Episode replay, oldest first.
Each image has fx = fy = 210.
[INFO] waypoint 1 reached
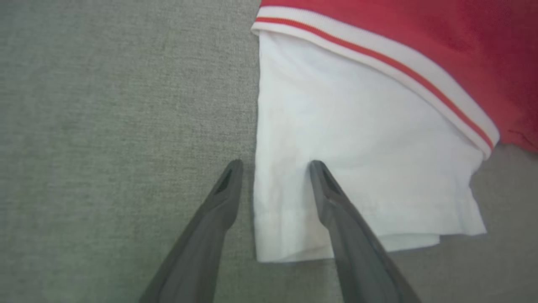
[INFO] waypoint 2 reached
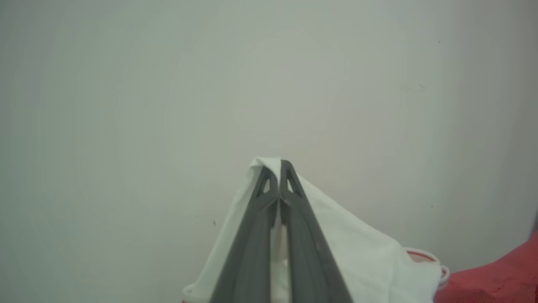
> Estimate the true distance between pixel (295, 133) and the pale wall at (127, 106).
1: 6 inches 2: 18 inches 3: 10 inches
3
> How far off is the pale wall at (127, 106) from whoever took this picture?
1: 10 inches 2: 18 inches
1
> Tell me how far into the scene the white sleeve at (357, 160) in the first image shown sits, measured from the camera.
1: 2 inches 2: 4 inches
2
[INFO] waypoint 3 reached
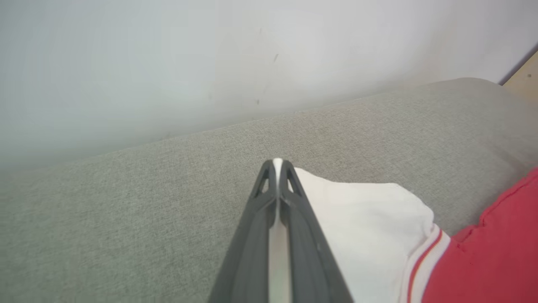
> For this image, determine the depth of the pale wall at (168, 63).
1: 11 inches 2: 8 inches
1
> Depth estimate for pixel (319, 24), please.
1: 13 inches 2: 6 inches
1
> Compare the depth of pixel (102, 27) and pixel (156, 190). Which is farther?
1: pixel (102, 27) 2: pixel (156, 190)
1
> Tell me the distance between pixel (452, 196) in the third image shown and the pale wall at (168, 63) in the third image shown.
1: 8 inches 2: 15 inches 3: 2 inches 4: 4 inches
2
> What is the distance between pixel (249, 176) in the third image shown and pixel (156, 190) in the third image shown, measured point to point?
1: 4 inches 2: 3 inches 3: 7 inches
2
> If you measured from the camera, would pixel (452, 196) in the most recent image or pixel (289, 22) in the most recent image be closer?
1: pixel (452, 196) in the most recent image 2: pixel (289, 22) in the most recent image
1
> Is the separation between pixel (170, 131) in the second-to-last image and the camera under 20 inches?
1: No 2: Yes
2
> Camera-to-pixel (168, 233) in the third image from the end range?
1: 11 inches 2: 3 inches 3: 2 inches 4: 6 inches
2
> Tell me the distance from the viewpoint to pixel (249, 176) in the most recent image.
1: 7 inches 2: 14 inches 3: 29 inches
1
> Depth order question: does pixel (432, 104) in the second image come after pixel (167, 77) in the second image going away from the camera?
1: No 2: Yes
2
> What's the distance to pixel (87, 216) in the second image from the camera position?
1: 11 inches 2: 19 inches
1
